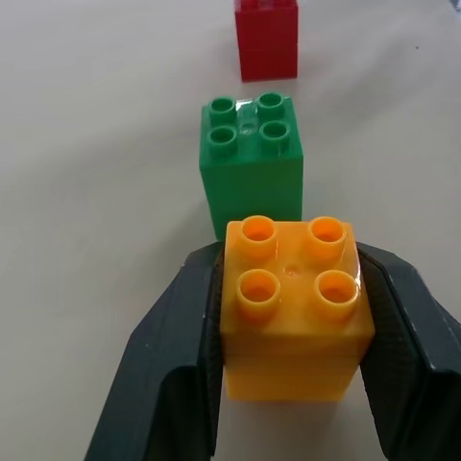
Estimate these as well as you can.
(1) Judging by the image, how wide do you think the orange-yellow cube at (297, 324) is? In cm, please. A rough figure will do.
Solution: 3 centimetres
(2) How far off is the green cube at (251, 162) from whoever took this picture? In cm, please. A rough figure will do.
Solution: 11 centimetres
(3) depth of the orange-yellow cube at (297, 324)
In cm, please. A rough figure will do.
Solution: 7 centimetres
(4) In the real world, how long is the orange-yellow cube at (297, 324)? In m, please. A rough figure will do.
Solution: 0.05 metres
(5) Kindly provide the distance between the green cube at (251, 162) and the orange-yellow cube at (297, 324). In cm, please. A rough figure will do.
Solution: 5 centimetres
